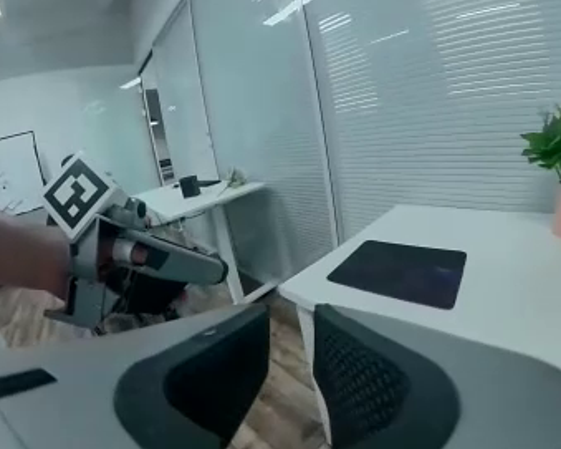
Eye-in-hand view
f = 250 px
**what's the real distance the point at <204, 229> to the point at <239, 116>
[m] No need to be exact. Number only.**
1.45

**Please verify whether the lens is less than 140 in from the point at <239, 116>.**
Yes

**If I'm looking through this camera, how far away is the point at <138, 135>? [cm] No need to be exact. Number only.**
352

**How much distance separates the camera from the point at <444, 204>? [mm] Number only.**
794

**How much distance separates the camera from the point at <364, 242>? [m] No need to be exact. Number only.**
0.68

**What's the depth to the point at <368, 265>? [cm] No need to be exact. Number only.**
57

